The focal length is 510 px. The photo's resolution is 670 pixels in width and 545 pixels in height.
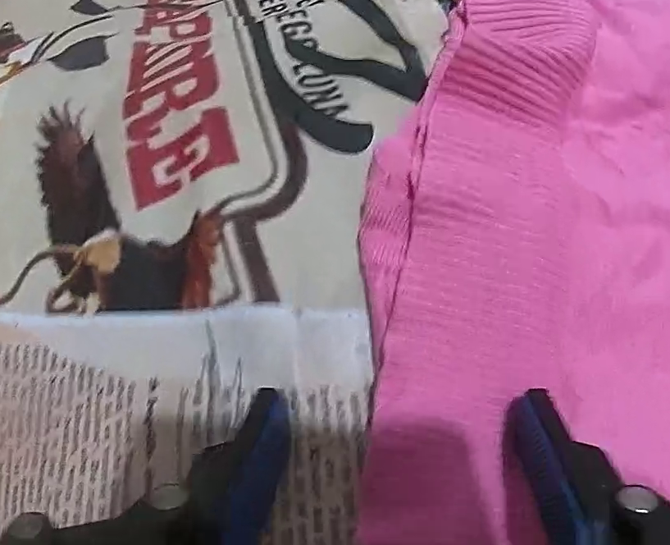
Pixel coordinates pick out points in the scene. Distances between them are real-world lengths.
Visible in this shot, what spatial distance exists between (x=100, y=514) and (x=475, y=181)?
142 millimetres

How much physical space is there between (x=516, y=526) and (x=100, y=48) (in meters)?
0.239

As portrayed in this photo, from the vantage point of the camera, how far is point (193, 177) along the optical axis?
0.155 m

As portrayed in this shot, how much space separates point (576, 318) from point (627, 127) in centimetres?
8.2

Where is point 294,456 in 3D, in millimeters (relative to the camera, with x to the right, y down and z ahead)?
(-11, 45, 119)

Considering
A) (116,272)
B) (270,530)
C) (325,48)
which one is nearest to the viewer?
(270,530)

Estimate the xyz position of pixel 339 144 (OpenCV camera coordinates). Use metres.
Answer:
(0.001, -0.041, 0.158)

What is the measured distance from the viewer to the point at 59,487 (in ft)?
0.402

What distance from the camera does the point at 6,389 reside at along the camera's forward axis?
0.137 m

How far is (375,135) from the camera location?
6.28 inches

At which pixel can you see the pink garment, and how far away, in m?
[632, 204], 0.137 m

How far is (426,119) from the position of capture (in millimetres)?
150

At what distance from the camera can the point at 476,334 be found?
12.1 cm

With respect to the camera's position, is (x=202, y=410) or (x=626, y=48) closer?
(x=202, y=410)

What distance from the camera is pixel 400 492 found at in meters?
0.108

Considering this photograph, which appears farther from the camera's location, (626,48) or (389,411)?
(626,48)

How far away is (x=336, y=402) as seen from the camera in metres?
0.124

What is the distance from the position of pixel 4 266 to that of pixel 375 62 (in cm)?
15.4
